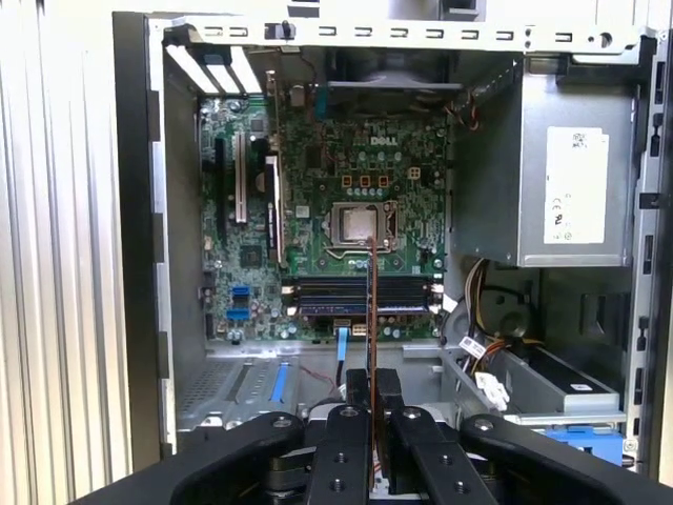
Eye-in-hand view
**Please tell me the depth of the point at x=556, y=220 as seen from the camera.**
about 283 mm

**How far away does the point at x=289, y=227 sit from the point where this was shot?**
about 416 mm

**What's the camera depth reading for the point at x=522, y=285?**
about 442 mm

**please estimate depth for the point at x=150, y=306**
about 266 mm

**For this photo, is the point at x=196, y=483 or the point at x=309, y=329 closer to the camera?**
the point at x=196, y=483

